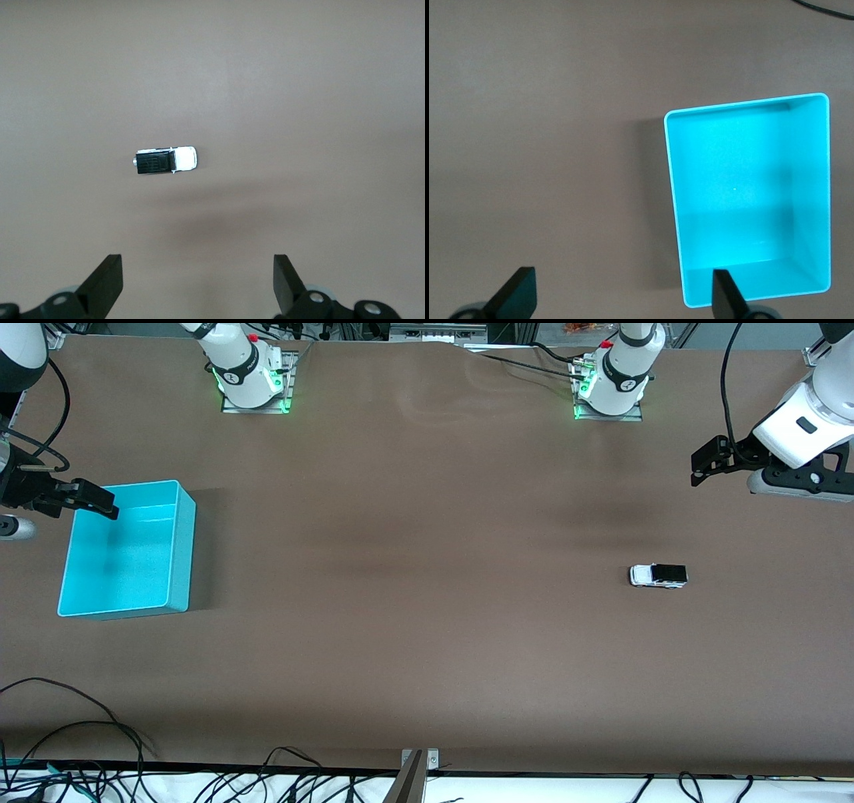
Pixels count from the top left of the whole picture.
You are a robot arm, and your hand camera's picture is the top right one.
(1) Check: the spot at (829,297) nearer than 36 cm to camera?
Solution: no
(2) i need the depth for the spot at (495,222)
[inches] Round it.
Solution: 22 in
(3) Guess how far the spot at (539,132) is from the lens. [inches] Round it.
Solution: 21 in
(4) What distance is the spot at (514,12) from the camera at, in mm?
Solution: 506 mm
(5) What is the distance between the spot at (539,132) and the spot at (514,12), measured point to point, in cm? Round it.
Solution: 20 cm
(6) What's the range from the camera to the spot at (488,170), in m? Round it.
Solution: 0.54 m
